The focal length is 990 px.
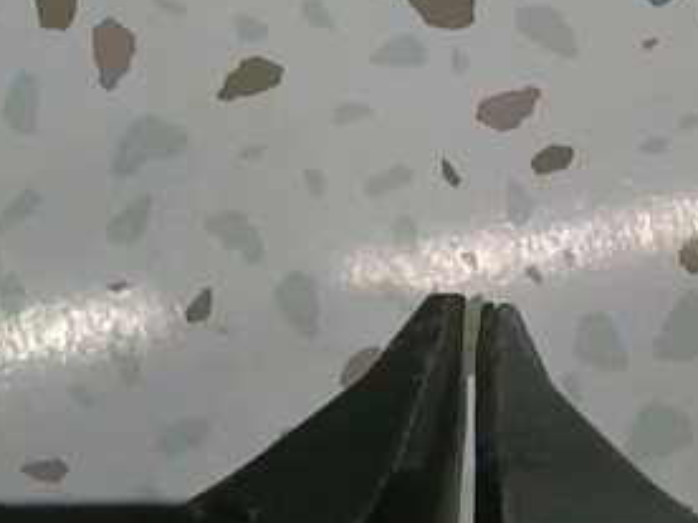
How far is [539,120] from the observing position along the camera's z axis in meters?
0.296

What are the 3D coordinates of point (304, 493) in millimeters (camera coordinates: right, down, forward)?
(-3, 18, 81)

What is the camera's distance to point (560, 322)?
0.957 ft

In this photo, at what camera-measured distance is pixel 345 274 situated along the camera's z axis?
0.293 m

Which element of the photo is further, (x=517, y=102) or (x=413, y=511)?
(x=517, y=102)

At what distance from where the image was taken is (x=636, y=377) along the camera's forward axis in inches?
11.45

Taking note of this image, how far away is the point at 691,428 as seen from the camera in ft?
0.951

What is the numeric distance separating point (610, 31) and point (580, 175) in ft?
0.156

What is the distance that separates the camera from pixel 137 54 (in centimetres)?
29.7

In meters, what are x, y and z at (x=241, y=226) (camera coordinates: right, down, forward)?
(-0.030, -0.011, 0.294)

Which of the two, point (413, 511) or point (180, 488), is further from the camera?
point (180, 488)

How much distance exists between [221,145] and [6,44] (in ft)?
0.220

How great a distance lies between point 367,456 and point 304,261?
20.6 cm

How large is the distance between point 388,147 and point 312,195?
0.086 ft

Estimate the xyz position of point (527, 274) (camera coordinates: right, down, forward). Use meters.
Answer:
(0.053, 0.004, 0.293)

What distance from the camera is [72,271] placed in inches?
11.57

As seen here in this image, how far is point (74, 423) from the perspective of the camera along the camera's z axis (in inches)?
11.48

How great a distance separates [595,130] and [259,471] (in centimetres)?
23.0

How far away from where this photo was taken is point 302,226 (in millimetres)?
294

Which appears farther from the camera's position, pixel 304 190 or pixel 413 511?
pixel 304 190
